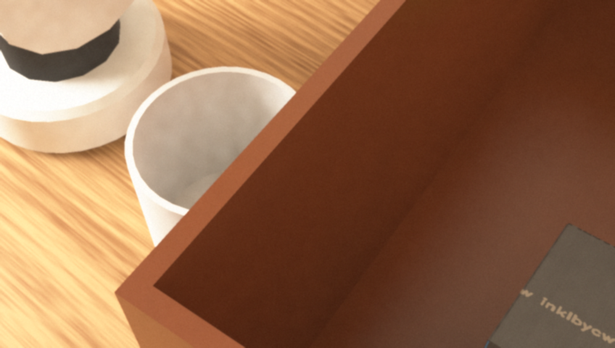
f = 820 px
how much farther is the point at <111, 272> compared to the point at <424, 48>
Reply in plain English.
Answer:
Just about 3.8 in.
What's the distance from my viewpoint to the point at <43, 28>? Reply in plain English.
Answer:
About 14.8 in.
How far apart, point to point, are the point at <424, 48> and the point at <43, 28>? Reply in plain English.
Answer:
7.0 in or so.
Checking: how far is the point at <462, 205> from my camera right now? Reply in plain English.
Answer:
Roughly 16.5 in from the viewpoint.
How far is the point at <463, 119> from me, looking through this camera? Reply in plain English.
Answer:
Around 16.6 in.
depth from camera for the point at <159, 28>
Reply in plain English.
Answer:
Around 17.9 in.
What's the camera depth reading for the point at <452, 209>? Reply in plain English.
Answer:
Approximately 16.5 in.
